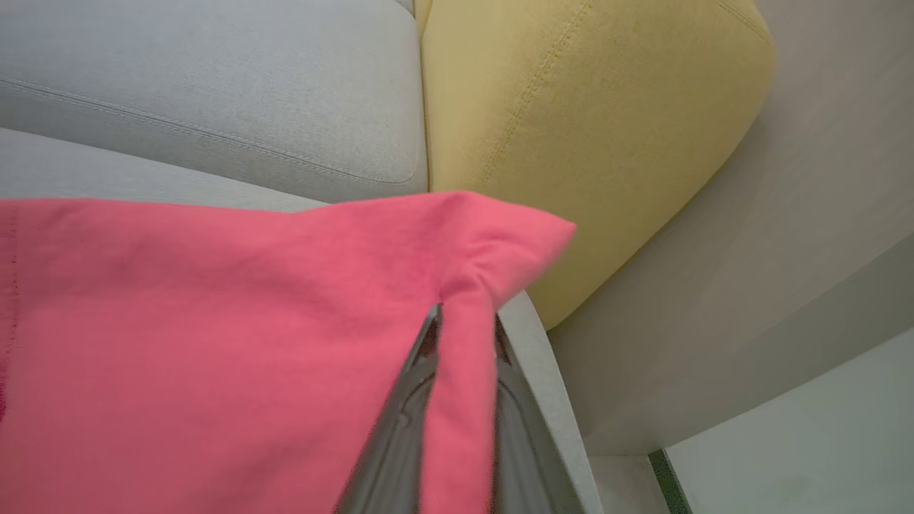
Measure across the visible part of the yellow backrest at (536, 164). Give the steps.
True size ≈ 39.1 cm
Edge pixels: (429, 164), (721, 164)
Apparent size = 721 − 429 = 292 px
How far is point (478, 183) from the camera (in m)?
0.44
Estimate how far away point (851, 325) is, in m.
0.38
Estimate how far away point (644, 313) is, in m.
0.51
